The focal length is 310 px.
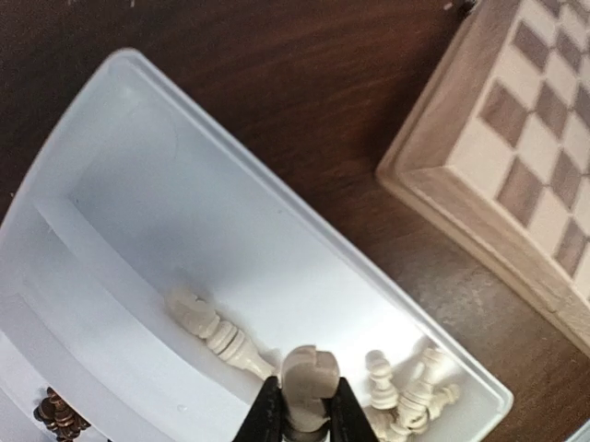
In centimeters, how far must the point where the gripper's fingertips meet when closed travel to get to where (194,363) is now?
6.0

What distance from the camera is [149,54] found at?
14.2 cm

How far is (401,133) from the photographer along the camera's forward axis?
0.142 m

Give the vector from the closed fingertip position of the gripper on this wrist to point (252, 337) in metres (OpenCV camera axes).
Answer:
(-0.028, 0.002, 0.061)

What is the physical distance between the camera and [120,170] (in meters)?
0.142

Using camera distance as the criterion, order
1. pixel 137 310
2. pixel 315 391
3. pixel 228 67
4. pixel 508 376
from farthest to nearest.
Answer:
pixel 508 376 > pixel 228 67 > pixel 137 310 > pixel 315 391

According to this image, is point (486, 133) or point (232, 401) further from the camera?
point (232, 401)

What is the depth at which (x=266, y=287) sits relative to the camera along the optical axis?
153mm

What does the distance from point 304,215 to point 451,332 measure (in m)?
0.123

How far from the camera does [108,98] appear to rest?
11.5 cm

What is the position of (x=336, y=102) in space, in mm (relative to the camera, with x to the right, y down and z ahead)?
(17, -67, 152)

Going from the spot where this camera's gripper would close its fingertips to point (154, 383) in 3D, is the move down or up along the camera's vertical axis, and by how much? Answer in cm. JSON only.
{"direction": "down", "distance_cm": 3.6}

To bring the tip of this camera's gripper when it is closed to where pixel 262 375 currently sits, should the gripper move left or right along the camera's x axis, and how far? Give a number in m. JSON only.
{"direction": "left", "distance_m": 0.022}

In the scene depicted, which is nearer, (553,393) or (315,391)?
(315,391)

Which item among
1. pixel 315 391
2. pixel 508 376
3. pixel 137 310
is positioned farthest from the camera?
pixel 508 376

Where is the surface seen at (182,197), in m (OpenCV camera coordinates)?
(-0.060, -0.017, 0.147)

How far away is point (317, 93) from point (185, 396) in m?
0.184

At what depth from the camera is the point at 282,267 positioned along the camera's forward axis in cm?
15.3

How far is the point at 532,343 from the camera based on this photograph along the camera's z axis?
0.174 metres

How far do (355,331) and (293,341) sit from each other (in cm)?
3.3

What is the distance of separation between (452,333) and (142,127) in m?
0.211

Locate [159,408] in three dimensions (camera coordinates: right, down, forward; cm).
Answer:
(-8.7, 10.8, 15.4)

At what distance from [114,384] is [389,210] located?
0.192 m

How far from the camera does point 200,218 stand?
0.486 ft

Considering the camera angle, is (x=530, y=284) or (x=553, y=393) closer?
(x=530, y=284)

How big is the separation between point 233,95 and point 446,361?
19.4 centimetres

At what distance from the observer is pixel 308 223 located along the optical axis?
11.6 centimetres
